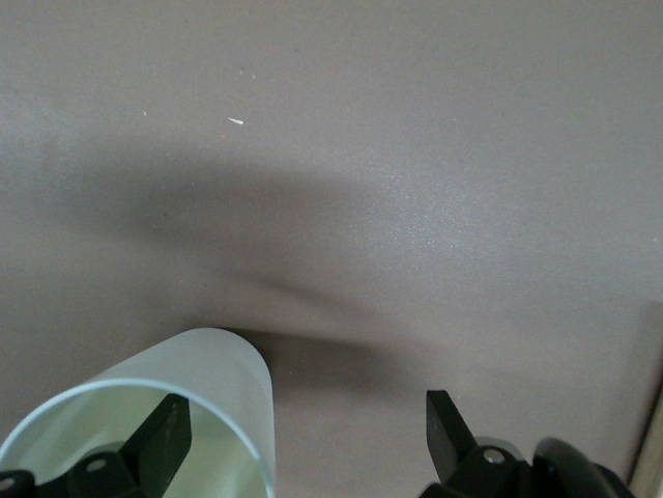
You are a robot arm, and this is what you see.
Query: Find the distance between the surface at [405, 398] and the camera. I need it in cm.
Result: 19 centimetres.
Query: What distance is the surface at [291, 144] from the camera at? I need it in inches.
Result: 7 inches.
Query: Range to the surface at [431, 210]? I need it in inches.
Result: 7 inches.
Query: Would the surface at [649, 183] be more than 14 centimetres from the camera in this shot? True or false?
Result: True.
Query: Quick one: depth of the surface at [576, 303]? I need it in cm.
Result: 19 centimetres.
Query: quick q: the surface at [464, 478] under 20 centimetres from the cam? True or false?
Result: True.
